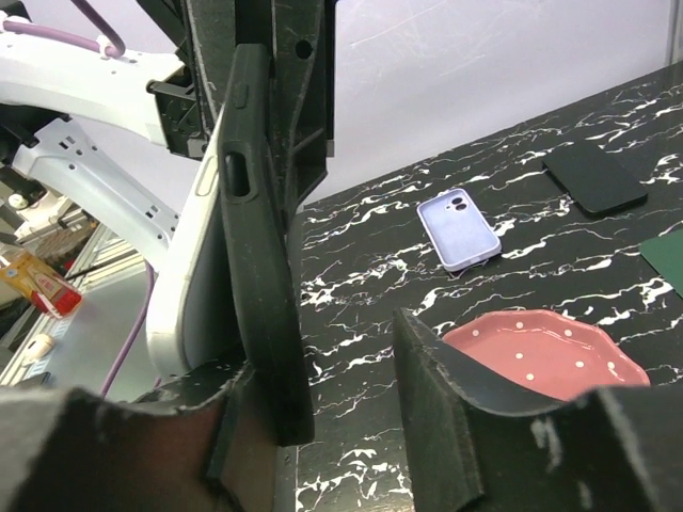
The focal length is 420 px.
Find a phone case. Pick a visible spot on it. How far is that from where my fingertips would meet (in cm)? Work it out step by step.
Where the fingertips would meet: at (340, 315), depth ~ 14.9 cm
Phone case: at (463, 239), depth ~ 54.9 cm
Ahead = object depth - fingertip depth = 54.9 - 14.9 = 40.0 cm
Right of the fingertips ~ 15.7 cm
Down from the fingertips ~ -4.7 cm
Distance = sqrt(ahead**2 + right**2 + down**2) = sqrt(40.0**2 + 15.7**2 + (-4.7)**2) = 43.2 cm
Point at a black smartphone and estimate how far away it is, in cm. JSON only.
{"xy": [603, 189], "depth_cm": 51.7}
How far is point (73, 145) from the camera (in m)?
0.420
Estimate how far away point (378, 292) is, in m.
0.550
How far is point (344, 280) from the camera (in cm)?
59.4
